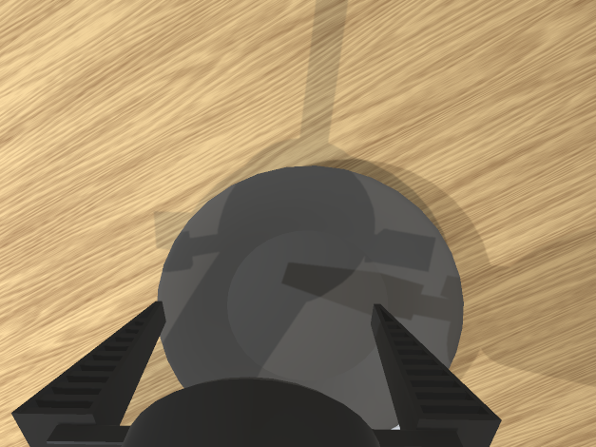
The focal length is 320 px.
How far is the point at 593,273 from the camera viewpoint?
21.5cm

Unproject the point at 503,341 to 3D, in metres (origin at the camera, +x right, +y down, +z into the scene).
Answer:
(0.138, 0.080, 0.224)

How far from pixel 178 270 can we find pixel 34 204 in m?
0.108

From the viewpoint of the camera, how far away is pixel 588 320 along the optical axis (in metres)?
0.221

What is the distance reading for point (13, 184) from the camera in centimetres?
20.3

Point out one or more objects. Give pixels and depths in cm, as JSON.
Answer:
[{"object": "plate", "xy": [307, 285], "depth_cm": 21.1}]

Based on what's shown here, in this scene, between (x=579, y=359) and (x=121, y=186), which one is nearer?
(x=121, y=186)

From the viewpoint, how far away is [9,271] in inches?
8.41

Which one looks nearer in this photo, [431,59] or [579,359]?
[431,59]

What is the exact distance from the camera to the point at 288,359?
0.726 ft

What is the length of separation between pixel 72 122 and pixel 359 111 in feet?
0.580

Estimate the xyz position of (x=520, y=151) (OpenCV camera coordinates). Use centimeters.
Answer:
(13.3, -4.3, 20.0)

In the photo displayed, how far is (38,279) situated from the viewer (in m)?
0.215

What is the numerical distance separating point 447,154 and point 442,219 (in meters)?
0.040

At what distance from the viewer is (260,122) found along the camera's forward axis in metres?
0.196

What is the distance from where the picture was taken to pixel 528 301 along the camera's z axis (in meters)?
0.218

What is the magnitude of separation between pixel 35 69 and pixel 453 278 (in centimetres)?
28.0
